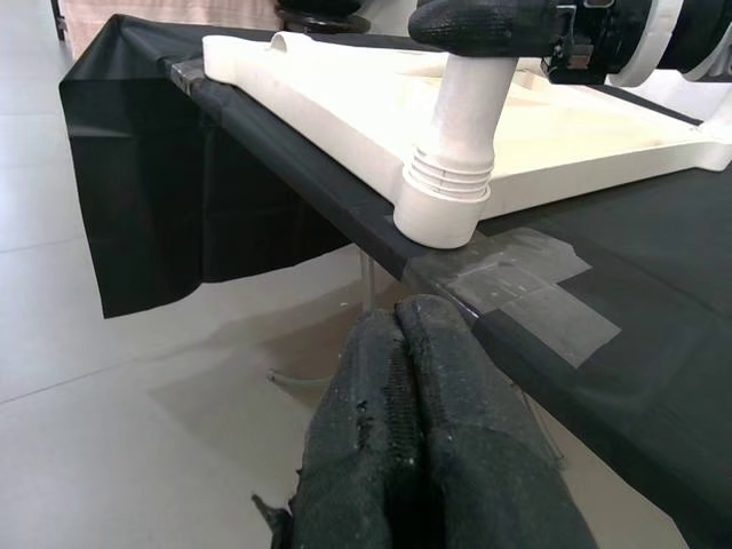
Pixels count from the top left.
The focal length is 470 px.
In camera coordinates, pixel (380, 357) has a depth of 73 millimetres.
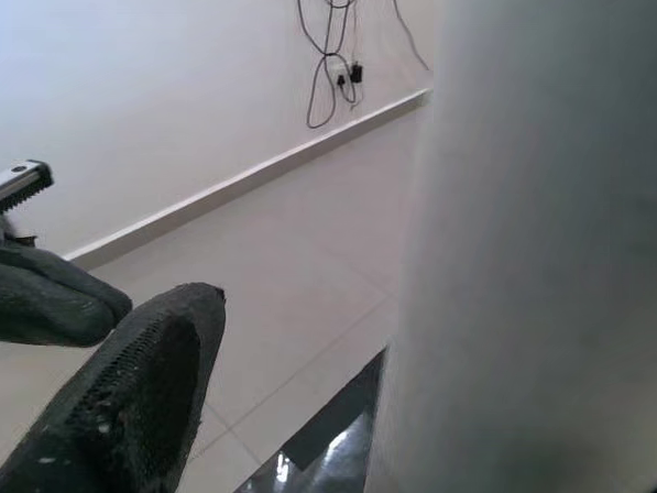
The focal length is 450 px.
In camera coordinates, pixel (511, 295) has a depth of 68 millimetres.
